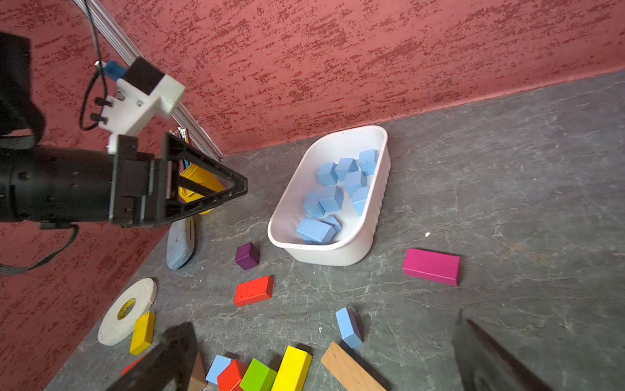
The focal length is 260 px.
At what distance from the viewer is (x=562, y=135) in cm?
35.1

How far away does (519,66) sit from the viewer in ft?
1.429

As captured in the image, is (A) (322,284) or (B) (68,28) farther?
(B) (68,28)

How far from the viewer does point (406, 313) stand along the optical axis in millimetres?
302

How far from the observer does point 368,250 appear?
367 millimetres

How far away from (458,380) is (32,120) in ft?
1.306

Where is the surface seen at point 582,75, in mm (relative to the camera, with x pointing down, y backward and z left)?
(-184, -413, -444)

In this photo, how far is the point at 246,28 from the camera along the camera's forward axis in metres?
0.562

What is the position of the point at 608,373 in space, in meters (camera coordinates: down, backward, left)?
(0.130, -0.202, -0.233)

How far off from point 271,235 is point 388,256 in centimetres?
17.3

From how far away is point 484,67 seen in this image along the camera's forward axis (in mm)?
455

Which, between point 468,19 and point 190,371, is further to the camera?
point 468,19

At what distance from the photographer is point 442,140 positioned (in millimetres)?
454

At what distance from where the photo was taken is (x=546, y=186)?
31.8cm

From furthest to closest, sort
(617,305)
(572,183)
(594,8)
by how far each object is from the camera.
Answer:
(594,8) → (572,183) → (617,305)

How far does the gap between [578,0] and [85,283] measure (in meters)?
1.058

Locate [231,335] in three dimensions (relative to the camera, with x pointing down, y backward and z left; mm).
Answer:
(193, -400, 118)

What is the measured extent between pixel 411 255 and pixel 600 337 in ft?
0.553

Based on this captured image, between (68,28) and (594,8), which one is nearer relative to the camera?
(594,8)

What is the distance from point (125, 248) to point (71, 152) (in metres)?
0.611

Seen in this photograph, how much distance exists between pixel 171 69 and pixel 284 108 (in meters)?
0.337

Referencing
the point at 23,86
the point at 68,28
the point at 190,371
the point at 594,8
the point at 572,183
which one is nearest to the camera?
the point at 190,371

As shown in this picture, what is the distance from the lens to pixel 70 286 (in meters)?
0.625
